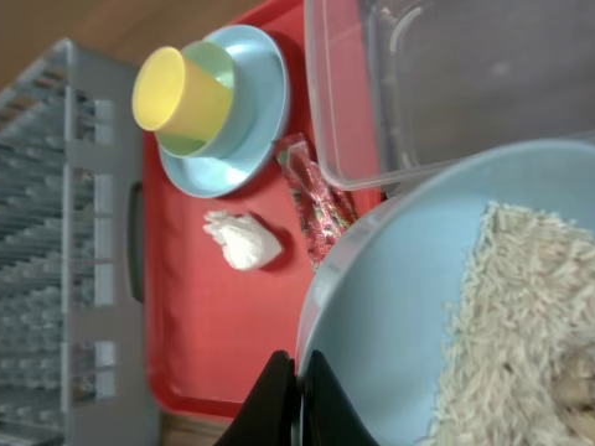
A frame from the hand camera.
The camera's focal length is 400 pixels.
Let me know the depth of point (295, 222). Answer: 37.2 centimetres
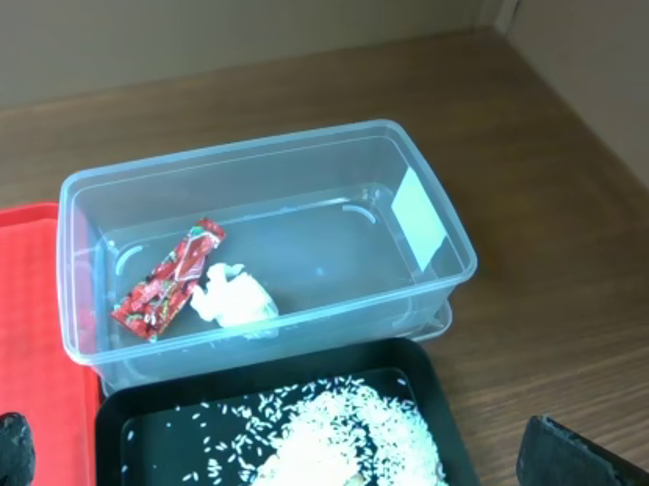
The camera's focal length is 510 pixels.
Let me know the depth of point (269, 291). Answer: 47.9 centimetres
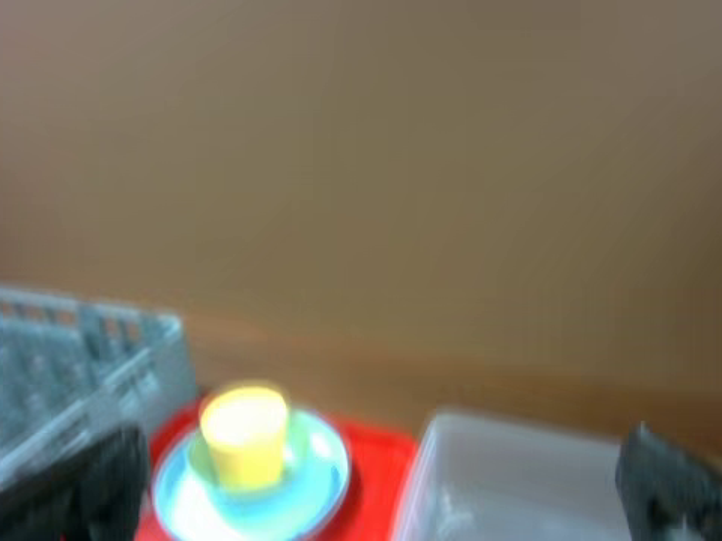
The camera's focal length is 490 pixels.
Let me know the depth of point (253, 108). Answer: 64.9 centimetres
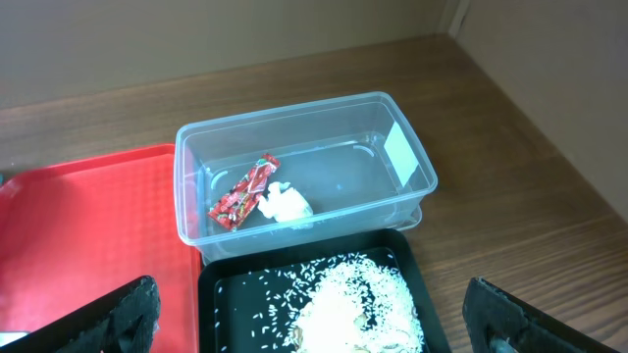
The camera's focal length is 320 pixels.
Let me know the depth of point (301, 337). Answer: 37.9 centimetres
